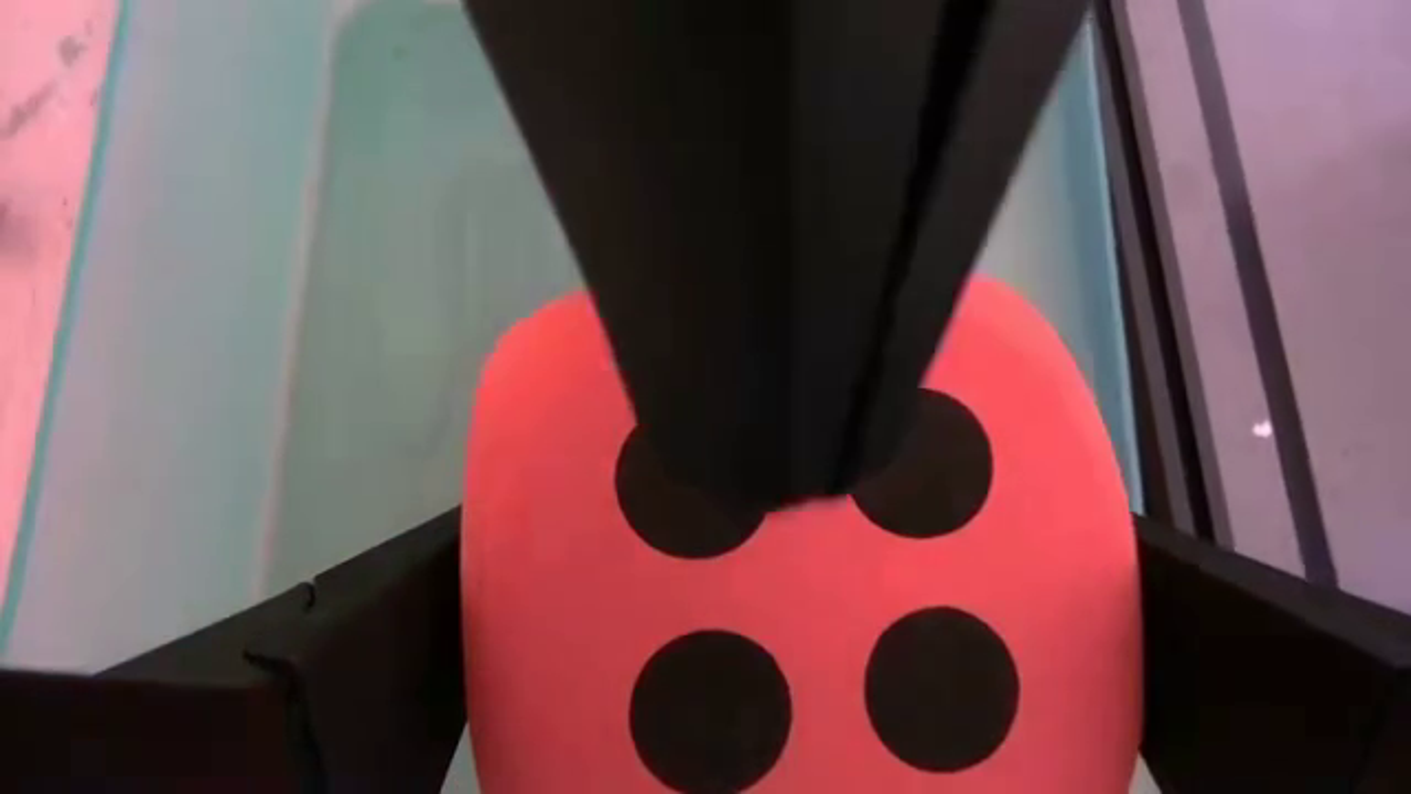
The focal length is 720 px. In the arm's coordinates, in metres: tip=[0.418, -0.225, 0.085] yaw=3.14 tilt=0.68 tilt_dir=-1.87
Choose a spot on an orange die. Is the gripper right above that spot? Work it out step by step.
Orange die: pixel (794, 618)
Going straight down, the gripper lands at: (778, 521)
Offset right in the picture: about -0.004 m
Offset up in the picture: about -0.014 m
Picture right, in the arm's axes = (cos(yaw), sin(yaw)) = (cos(3.14), sin(3.14)) = (-1.000, 0.002)
Picture up, in the arm's axes = (-sin(yaw), cos(yaw)) = (-0.002, -1.000)
Move = offset right * picture right + offset up * picture up = -0.004 * (-1.000, 0.002) + (-0.014) * (-0.002, -1.000) = (0.004, 0.014) m
New position = tip + move = (0.418, -0.225) + (0.004, 0.014) = (0.422, -0.211) m
Distance to move = sqrt(0.004^2 + 0.014^2) = 0.015 m
Lined up (within 0.02 m)? 0.015 < 0.02, so yes
